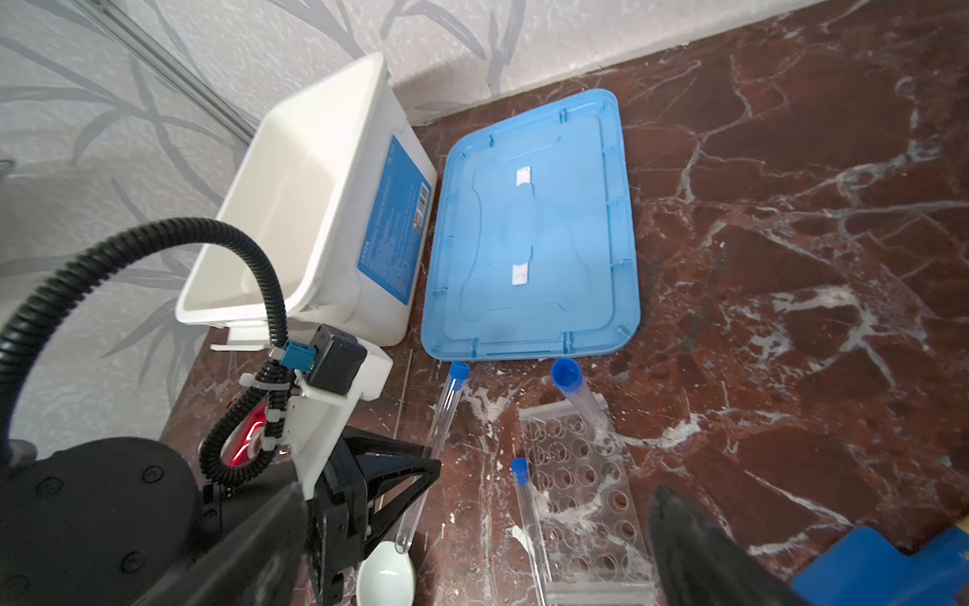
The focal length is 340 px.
The lid near column 533, row 283 lies ahead of the gripper tips, along the gripper axis, by 30 cm.
The end effector points straight at the white plastic bin near column 355, row 184 after shifting 12 cm to the left and 3 cm up.
The TCP must translate sideways to align with the lid near column 533, row 283, by 7 cm to the right.
The blue label near column 398, row 215 is positioned to the gripper's left.
As far as I can tell, the blue label near column 398, row 215 is 44 cm from the camera.
